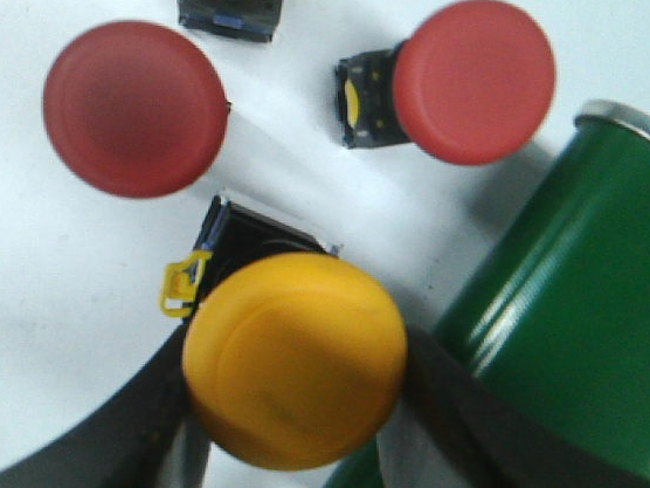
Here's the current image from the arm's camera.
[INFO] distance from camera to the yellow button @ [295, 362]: 94 mm
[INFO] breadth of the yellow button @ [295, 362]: 37 mm
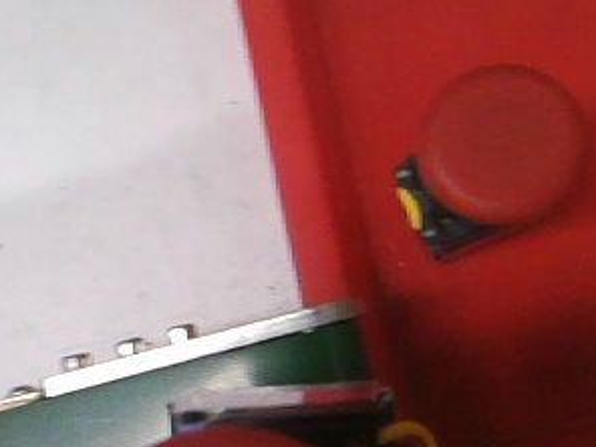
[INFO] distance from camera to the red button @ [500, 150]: 219 mm
